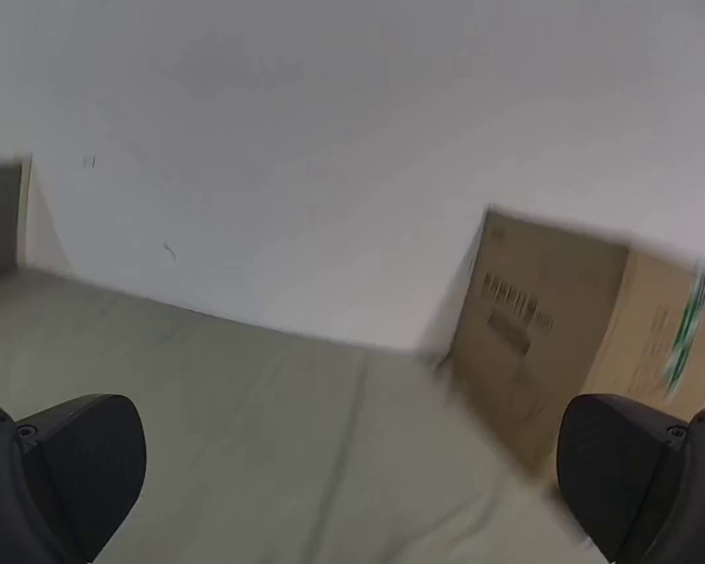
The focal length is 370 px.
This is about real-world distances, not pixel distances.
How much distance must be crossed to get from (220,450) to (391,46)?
3.496 feet

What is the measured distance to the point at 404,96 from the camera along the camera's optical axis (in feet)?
3.153

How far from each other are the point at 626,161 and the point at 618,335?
0.916m

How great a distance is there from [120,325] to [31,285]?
367 millimetres

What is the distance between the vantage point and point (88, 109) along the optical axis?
86.8 cm

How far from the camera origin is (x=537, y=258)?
2.633 feet

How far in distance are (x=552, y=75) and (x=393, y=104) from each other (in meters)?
0.559

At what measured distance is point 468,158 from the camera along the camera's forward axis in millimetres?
1032

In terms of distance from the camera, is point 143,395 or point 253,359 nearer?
point 143,395

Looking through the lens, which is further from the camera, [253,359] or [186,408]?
[253,359]

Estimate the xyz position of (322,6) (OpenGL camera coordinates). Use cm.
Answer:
(-8.6, 77.6, -85.8)

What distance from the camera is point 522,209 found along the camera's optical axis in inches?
43.11

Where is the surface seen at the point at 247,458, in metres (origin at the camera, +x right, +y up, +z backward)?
(-0.169, -0.296, -0.562)

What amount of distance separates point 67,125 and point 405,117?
106.8 centimetres

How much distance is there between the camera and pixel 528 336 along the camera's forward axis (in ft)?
2.590

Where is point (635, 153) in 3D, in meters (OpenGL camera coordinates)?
(1.063, 0.434, -1.067)

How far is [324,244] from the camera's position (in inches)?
41.89

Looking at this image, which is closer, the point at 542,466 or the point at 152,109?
the point at 542,466

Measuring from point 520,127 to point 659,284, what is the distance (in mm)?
695

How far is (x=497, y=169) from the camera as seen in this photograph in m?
1.050

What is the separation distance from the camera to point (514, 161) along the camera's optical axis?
1.046 metres
